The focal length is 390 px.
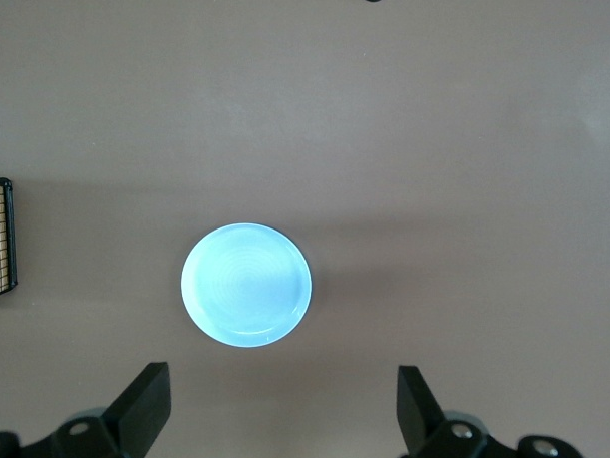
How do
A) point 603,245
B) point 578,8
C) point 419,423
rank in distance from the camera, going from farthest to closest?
point 603,245 > point 578,8 > point 419,423

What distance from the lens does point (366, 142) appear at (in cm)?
54.4

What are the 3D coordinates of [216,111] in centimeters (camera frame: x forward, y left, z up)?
(53.5, 12.1, 16.1)

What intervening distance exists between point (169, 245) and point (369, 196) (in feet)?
0.970

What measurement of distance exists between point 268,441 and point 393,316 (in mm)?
284

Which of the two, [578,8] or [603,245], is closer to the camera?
[578,8]

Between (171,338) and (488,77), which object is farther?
(171,338)

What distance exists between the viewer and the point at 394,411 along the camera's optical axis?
60.9 cm

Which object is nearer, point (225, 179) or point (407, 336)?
point (225, 179)

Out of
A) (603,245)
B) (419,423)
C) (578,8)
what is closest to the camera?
(419,423)

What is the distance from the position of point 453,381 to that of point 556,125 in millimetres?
413

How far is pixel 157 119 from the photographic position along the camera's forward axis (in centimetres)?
53.5

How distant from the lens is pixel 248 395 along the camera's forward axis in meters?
0.602

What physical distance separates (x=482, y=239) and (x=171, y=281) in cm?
46.3

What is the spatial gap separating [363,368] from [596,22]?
23.35 inches

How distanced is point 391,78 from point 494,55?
14.7 cm

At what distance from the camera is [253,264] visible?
22.38 inches

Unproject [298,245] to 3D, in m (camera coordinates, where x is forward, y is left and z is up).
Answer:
(0.566, 0.009, -0.023)

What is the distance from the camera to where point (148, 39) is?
0.519 meters

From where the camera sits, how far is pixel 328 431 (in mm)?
613

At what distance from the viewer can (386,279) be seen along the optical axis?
1.889ft

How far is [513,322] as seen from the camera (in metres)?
0.589

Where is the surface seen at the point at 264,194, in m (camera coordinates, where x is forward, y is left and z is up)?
(0.554, 0.057, 0.048)
